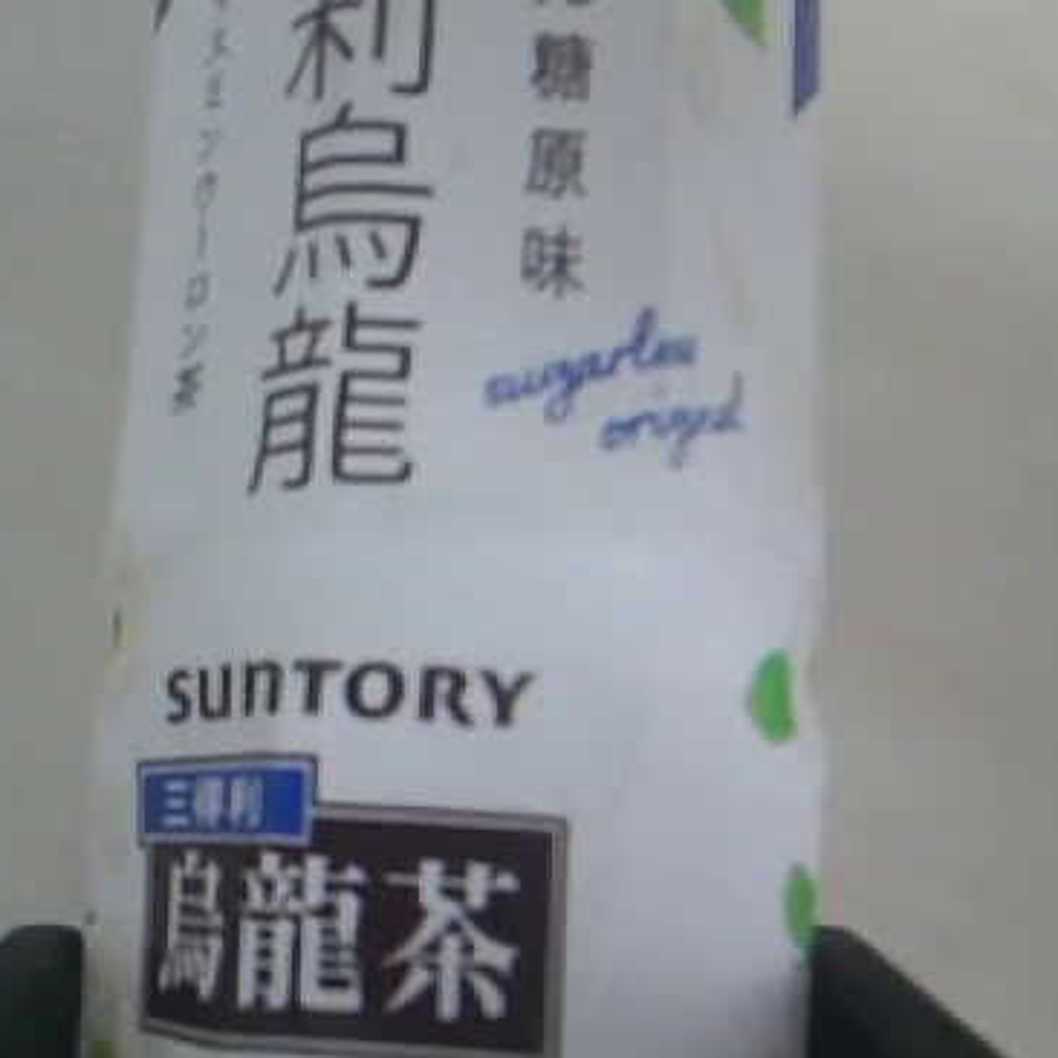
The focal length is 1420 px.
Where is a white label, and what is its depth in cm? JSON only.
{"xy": [458, 579], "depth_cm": 9.3}
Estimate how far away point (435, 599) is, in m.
0.093
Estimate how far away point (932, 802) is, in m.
0.161
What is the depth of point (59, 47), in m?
0.176
